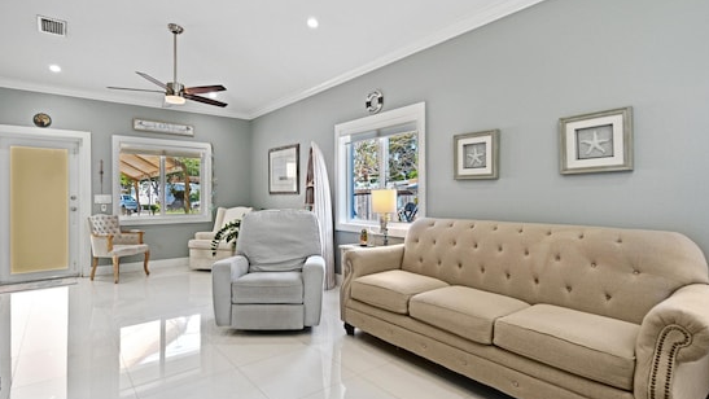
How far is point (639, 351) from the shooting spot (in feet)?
5.56

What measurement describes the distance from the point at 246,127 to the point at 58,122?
2.85m

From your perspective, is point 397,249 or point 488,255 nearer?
point 488,255

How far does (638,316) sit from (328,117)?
390 cm

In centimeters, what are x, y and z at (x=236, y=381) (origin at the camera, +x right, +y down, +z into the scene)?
(-75, 115, 236)

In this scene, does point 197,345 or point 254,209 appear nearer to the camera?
point 197,345

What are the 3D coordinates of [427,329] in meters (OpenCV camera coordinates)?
(0.47, 0.85, 2.53)

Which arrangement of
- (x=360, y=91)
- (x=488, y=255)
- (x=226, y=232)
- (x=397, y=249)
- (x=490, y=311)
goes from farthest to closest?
(x=226, y=232) > (x=360, y=91) > (x=397, y=249) > (x=488, y=255) > (x=490, y=311)

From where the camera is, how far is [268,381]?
7.79ft

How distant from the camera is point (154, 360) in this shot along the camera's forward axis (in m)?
2.64

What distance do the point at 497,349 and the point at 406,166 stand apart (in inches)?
94.6

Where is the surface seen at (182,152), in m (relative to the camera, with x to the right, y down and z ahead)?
(-2.93, -0.80, 6.24)

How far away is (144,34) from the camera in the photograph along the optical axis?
357cm

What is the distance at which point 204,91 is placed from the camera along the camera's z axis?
3.72m

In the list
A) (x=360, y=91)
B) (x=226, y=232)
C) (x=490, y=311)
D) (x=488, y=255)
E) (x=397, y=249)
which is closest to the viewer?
(x=490, y=311)

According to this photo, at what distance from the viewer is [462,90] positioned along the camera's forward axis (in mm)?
3496

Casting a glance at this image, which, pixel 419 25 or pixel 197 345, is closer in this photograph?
pixel 197 345

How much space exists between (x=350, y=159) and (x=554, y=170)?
255 centimetres

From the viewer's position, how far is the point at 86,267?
5330 millimetres

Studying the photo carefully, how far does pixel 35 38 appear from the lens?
141 inches

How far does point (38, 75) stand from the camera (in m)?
4.62

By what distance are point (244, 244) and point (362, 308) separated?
1369 mm

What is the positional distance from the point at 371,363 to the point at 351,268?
2.55ft
